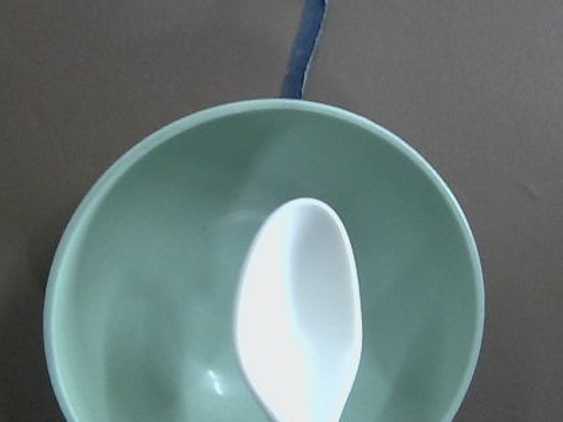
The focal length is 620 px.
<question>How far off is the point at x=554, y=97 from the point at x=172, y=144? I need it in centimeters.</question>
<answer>Around 16.3 centimeters.</answer>
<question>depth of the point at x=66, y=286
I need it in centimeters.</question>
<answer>Around 18.4 centimeters.</answer>
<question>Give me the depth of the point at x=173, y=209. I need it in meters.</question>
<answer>Around 0.221 meters.</answer>
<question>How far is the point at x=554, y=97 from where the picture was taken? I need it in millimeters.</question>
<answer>Around 256 millimeters.</answer>
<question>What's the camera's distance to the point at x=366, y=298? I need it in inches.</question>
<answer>Around 9.4 inches.</answer>
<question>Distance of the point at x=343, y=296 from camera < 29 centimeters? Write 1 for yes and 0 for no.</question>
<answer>1</answer>
